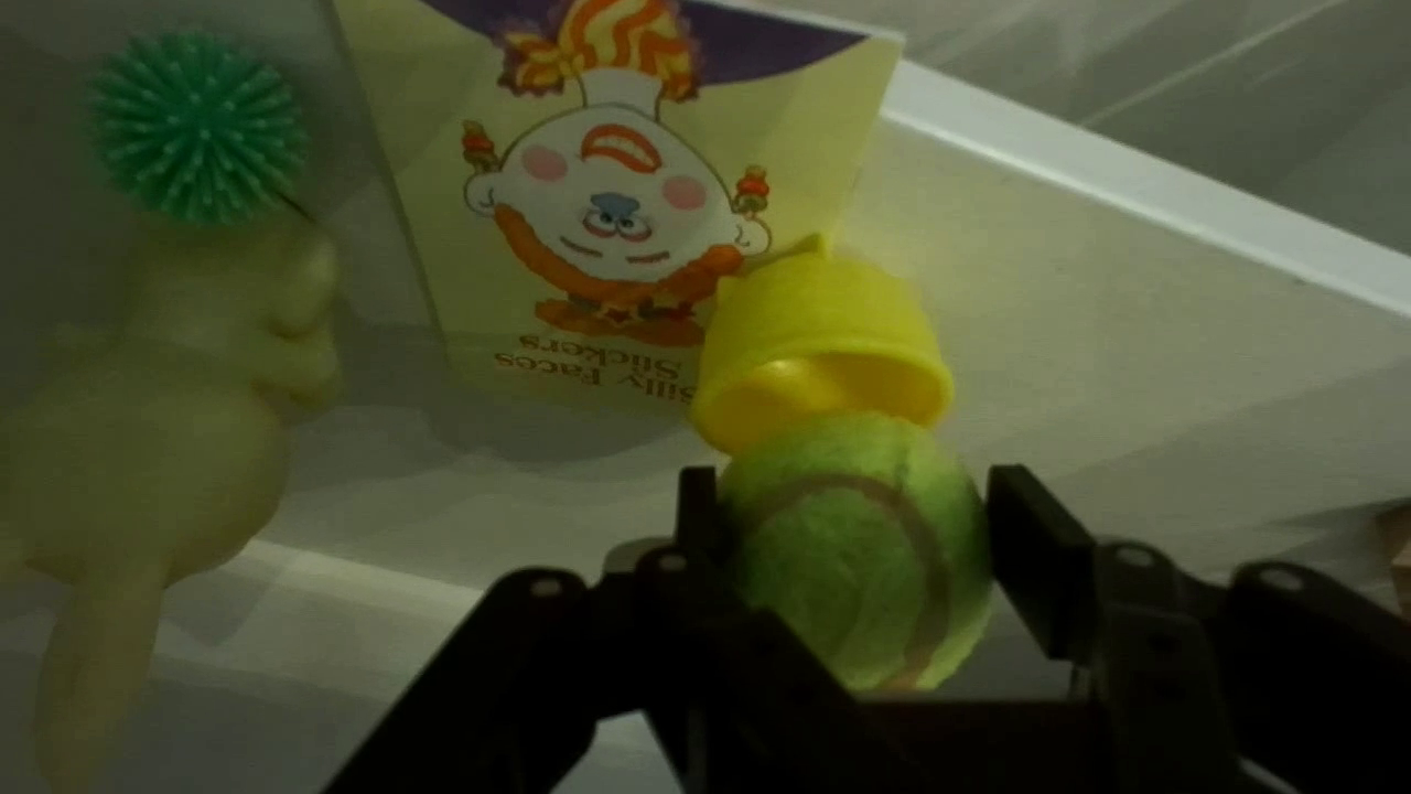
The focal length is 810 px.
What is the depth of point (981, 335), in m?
0.21
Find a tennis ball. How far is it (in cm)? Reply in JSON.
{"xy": [854, 551], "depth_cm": 13.8}
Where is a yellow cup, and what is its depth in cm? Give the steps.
Pixel: (821, 332)
Edge pixels: (701, 357), (929, 323)
Apparent size = sqrt((929 - 701)^2 + (357 - 323)^2) = 231 px
Real size: about 5.0 cm
Depth = focal length * real size / apparent size = 810 * 5.0 / 231 = 17.5 cm
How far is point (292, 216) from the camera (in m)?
0.20
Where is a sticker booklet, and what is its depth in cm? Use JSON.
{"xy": [617, 222], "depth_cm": 18.8}
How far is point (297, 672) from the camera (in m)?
0.45
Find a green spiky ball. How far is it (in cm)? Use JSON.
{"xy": [198, 127], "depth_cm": 15.4}
